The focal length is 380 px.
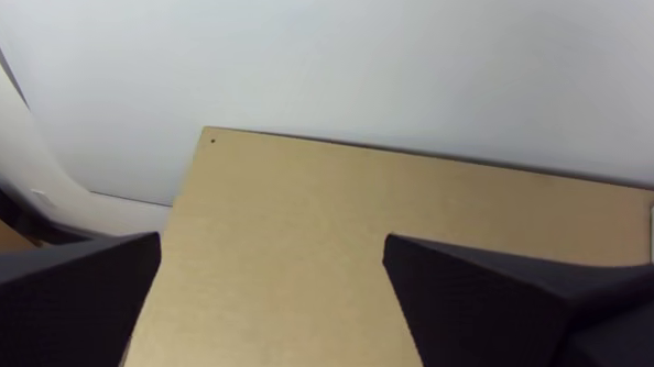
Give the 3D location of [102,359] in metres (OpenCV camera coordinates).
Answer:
(-0.047, 0.041, 0.067)

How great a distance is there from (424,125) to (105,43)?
1.609 ft

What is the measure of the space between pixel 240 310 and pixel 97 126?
0.461m

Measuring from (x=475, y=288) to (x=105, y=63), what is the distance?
0.584 m

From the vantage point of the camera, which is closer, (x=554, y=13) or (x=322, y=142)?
(x=554, y=13)

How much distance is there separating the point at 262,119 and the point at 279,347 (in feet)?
1.111

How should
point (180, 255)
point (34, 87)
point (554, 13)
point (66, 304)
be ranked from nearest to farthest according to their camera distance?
point (66, 304) < point (554, 13) < point (180, 255) < point (34, 87)

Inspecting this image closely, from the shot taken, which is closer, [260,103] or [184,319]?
[184,319]

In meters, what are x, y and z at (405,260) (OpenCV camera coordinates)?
(0.022, 0.021, 0.102)

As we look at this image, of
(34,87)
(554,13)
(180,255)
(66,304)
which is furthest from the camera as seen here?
(34,87)

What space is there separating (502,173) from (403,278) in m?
0.573

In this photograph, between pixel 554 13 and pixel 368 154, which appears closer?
pixel 554 13

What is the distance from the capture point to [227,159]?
0.566m

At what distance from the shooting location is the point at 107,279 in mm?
71

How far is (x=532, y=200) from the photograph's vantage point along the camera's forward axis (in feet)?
1.896

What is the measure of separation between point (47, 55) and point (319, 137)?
1.549 feet

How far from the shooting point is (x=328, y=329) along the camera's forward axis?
1.478 ft

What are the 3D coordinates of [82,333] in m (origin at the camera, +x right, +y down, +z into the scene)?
(-0.047, 0.032, 0.060)

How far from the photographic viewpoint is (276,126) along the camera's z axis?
59.4cm

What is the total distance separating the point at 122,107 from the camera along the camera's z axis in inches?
22.53

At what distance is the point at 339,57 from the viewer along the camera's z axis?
0.463 meters

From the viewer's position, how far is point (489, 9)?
0.379 meters

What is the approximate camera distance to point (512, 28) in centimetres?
39.8
